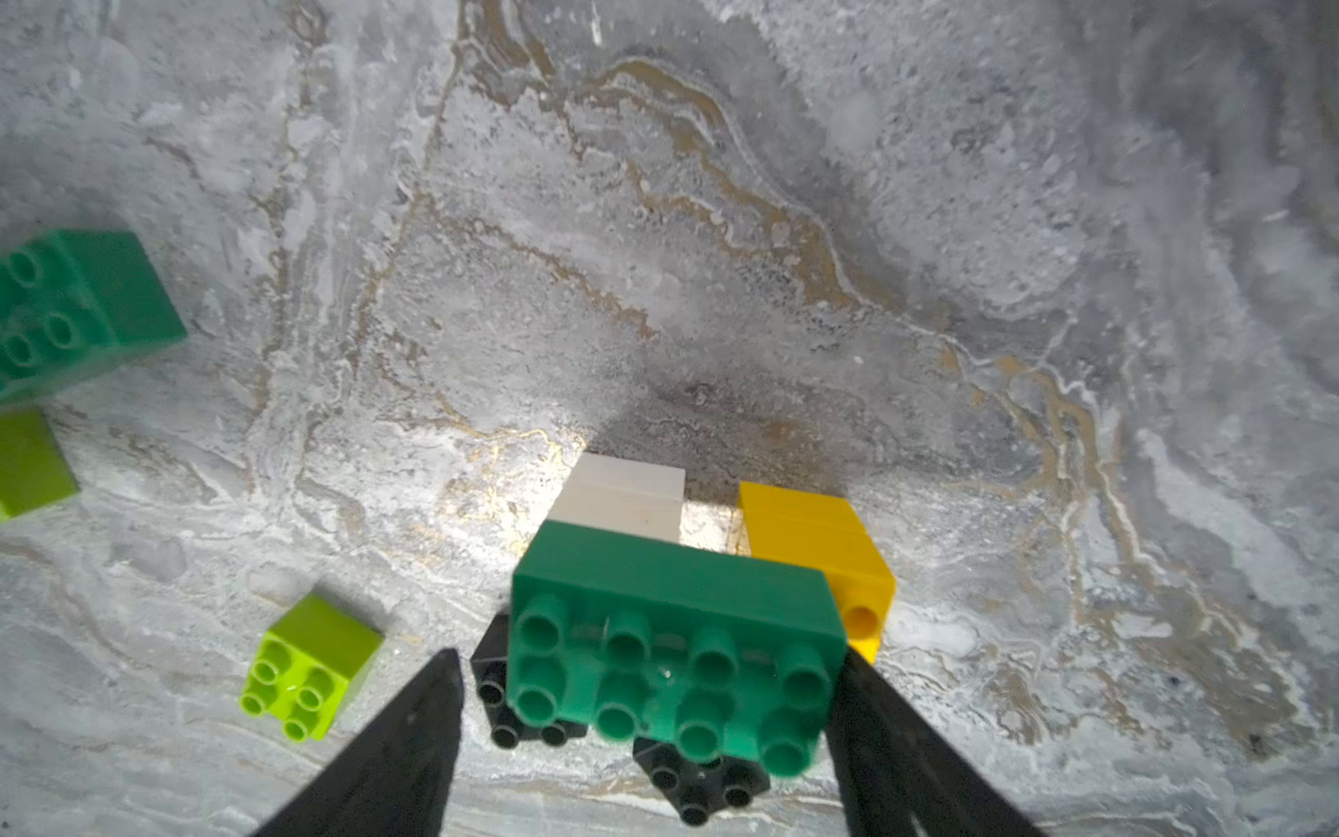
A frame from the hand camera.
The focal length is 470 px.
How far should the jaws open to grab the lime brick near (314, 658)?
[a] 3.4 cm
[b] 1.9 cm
a
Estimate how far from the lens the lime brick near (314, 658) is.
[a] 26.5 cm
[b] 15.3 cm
b
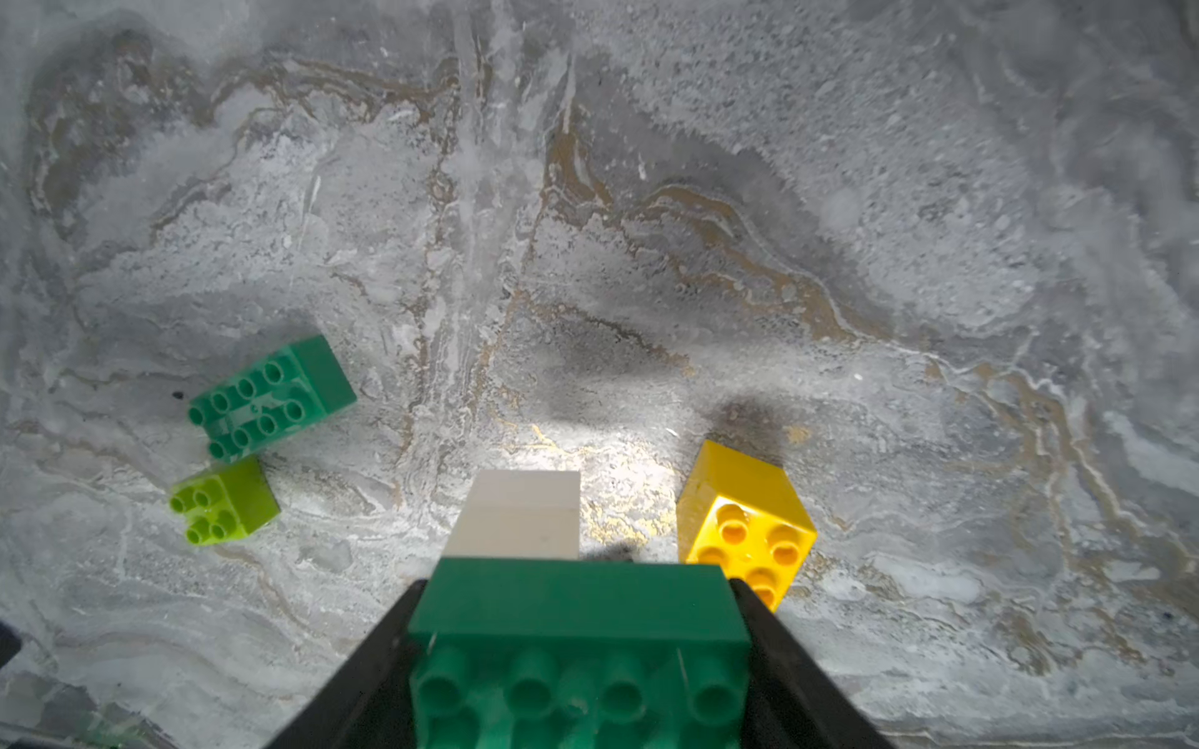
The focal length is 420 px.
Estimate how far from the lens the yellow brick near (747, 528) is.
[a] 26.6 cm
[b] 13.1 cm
b
